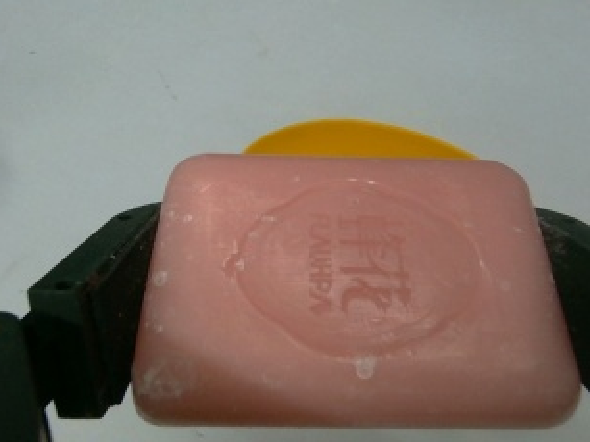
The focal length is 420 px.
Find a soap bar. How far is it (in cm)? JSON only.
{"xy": [352, 308], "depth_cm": 7.0}
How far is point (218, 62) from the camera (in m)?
0.303
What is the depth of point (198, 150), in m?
0.266
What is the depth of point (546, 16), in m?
0.273
